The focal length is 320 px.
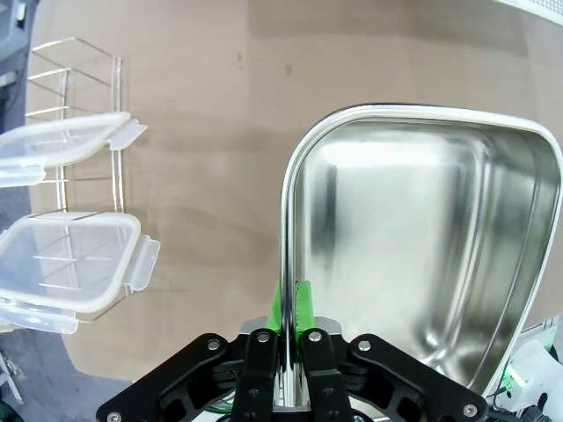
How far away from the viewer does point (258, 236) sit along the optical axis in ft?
1.224

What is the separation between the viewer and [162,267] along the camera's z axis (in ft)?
1.232

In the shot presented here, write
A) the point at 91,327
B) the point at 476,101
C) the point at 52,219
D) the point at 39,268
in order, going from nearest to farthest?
the point at 39,268, the point at 52,219, the point at 476,101, the point at 91,327

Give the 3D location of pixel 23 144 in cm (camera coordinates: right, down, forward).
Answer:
(-32.3, -8.5, 29.7)

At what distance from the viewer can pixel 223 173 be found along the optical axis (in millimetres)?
361

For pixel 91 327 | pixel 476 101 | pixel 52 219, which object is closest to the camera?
pixel 52 219

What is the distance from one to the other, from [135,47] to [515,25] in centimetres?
55.4

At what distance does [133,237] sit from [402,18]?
0.412m

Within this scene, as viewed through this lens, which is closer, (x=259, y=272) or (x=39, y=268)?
(x=39, y=268)

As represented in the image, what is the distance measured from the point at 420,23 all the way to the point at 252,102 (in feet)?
0.813

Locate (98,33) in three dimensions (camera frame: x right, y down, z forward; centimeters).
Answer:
(-24.3, -23.7, 32.6)

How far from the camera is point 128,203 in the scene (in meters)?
0.362

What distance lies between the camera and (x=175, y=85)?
0.343m

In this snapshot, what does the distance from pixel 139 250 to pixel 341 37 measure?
32.9cm

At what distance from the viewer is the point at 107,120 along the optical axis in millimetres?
308

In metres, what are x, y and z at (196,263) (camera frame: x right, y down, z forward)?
(-0.104, 0.062, 0.376)

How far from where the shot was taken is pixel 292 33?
33.7 centimetres

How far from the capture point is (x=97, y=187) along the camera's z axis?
357 millimetres

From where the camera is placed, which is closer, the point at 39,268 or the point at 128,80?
the point at 39,268

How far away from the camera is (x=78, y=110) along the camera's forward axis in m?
0.340

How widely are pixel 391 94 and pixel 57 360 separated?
194.2 centimetres

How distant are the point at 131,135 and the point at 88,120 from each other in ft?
0.403
